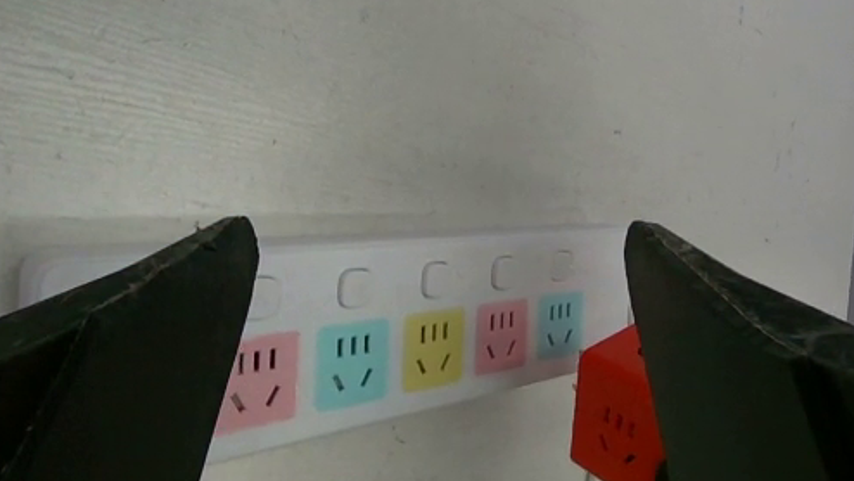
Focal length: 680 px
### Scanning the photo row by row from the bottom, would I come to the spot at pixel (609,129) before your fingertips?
no

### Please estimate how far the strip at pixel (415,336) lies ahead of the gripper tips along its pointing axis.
4.7 centimetres

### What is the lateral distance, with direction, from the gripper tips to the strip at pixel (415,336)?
1.6 centimetres to the left

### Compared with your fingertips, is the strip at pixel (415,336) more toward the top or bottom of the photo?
bottom

